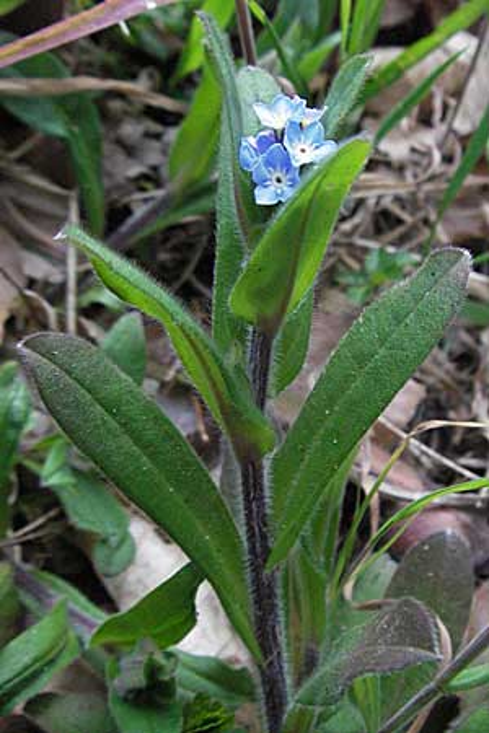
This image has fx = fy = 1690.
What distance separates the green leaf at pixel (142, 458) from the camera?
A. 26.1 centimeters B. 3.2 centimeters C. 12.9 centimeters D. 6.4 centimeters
A.
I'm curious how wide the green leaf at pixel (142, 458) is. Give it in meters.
0.013 meters
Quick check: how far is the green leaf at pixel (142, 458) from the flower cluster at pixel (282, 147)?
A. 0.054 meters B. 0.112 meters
A.
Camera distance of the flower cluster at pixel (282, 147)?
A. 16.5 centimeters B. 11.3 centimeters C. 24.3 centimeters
C.
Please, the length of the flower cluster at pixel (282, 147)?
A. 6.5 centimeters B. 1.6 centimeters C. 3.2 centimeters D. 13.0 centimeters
B.
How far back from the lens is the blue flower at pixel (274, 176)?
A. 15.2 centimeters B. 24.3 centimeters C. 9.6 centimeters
B.
